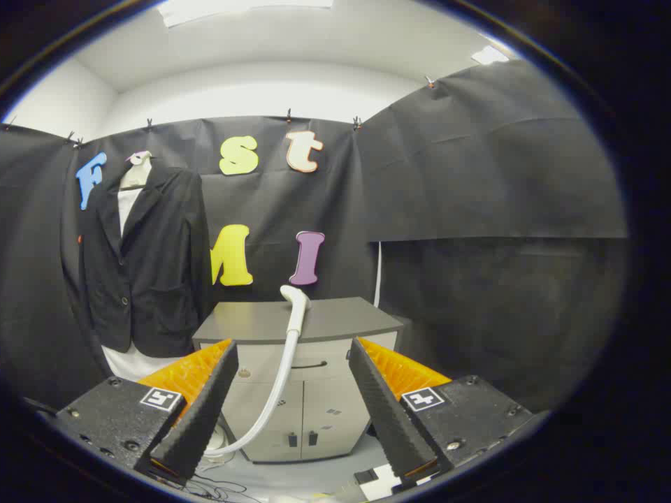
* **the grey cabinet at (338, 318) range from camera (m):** 0.604
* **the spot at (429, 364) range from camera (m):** 0.796
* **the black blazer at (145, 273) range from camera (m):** 0.426
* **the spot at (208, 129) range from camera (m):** 0.870
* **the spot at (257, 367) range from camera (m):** 0.445
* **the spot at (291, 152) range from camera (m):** 1.007
